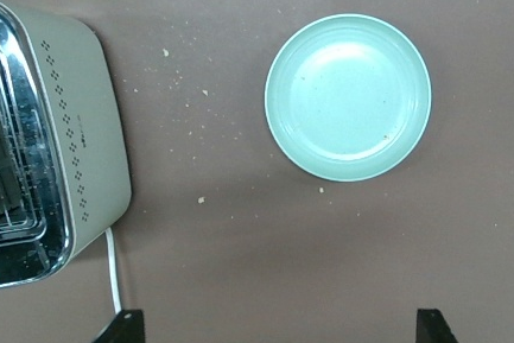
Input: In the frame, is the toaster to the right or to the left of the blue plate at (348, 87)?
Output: left
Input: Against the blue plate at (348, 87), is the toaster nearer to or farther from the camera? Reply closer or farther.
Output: closer
